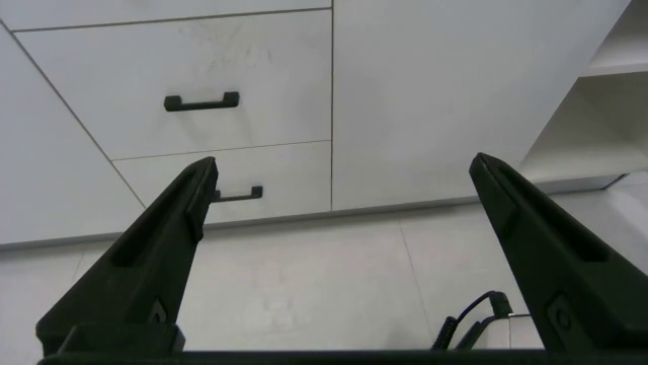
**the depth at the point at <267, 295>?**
28.4 inches

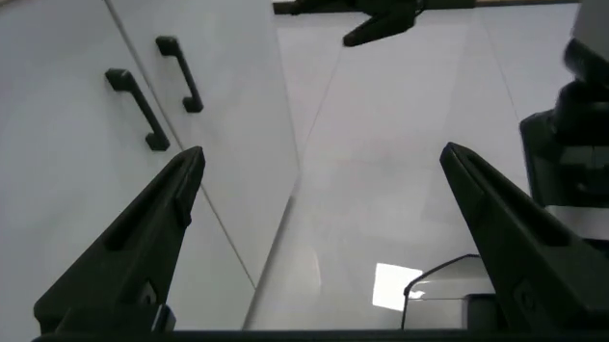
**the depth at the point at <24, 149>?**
9.7 inches

